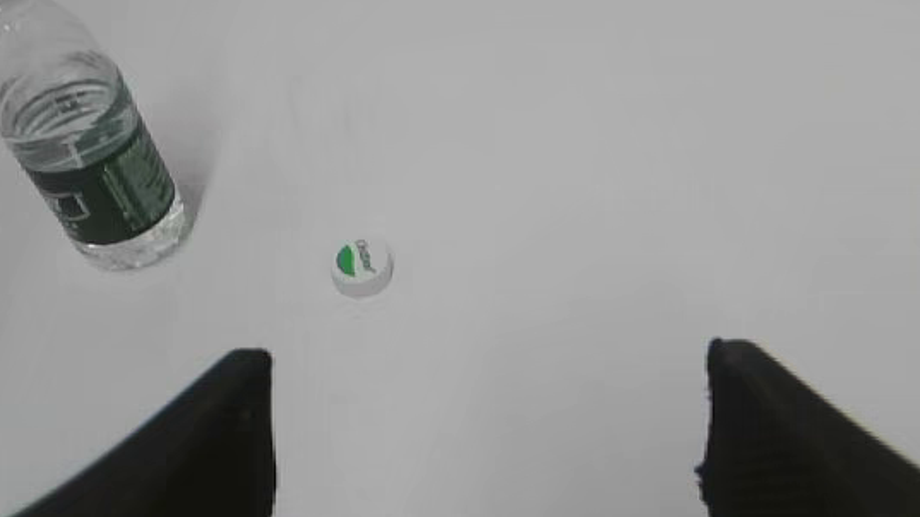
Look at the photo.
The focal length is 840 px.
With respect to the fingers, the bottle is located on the left.
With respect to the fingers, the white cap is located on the left.
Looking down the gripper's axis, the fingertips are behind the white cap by 282 mm.
